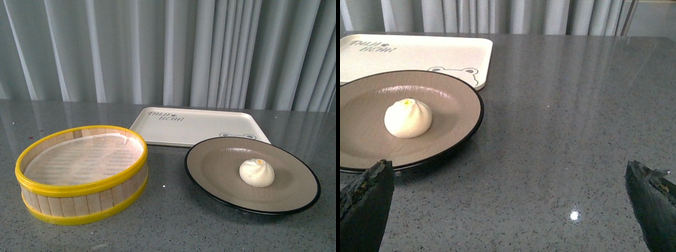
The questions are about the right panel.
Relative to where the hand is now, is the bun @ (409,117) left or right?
left

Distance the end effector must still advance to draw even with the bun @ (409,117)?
20.5 cm

